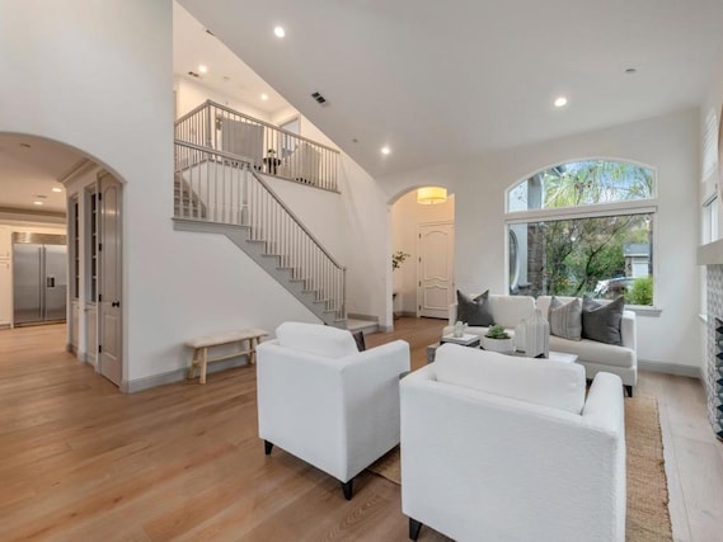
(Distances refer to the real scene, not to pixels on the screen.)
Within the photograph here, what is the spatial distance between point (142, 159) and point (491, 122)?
174 inches

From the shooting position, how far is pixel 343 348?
7.03ft

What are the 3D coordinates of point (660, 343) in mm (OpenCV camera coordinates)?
(3618, 881, 4470)

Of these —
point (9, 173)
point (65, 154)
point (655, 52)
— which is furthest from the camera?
point (9, 173)

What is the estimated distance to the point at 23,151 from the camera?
409cm

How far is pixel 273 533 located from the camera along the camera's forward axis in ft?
5.66

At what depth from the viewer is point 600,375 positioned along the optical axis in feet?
5.74

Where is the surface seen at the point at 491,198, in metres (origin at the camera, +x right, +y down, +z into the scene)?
(2.06, -1.16, 5.74)

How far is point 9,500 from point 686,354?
6.29 meters

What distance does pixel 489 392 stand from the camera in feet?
5.00

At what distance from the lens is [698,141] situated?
13.9ft

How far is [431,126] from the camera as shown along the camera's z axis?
17.3 feet

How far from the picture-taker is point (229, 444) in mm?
2604

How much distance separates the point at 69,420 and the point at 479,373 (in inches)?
136

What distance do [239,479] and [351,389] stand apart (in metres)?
0.97

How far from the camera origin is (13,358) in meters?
4.81

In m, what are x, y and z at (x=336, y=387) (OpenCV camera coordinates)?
(-0.15, 0.66, 1.98)

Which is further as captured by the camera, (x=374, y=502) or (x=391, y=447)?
(x=391, y=447)

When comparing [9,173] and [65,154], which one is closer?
[65,154]

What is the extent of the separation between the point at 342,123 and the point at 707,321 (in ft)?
16.4

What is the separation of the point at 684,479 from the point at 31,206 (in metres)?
11.0

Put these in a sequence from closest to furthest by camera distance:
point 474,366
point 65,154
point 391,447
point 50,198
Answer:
point 474,366, point 391,447, point 65,154, point 50,198

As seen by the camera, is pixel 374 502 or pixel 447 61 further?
pixel 447 61
